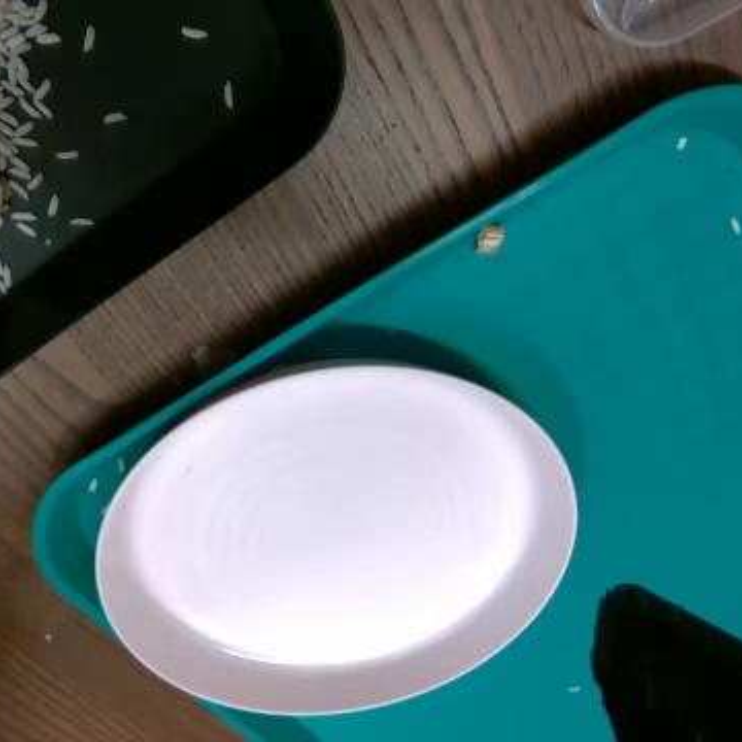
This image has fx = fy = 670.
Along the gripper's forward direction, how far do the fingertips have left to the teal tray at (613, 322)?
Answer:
15.4 centimeters.
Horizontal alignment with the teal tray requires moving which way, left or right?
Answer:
Right.
